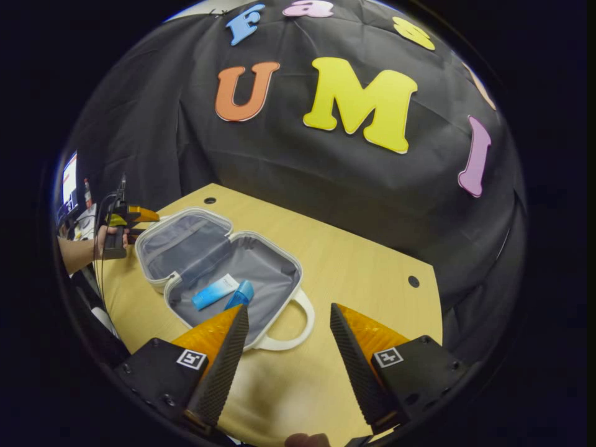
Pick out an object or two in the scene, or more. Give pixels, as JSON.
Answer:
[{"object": "table", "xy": [363, 267]}, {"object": "skin care products", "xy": [215, 292]}]

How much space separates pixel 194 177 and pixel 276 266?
0.61 metres

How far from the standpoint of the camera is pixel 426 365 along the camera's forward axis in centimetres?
5.4

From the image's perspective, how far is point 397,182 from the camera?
60.6 centimetres

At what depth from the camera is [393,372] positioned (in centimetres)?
5.6

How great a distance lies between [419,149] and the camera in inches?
20.42

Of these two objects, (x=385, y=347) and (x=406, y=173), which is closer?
(x=385, y=347)

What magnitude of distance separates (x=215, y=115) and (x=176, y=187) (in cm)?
40.2

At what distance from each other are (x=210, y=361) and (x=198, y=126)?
32.30 inches

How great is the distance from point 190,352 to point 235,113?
0.76m

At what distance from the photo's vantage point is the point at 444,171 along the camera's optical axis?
0.52 meters

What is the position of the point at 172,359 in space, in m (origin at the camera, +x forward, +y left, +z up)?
(0.057, 0.055, -0.067)

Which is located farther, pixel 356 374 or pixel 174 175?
pixel 174 175

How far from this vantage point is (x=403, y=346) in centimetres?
7.3

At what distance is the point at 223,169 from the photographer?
73.9 cm

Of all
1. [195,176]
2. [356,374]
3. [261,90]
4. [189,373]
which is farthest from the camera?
[195,176]

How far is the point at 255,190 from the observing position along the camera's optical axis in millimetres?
772

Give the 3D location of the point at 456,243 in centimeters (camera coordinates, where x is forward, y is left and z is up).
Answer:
(62.0, -62.6, -6.9)
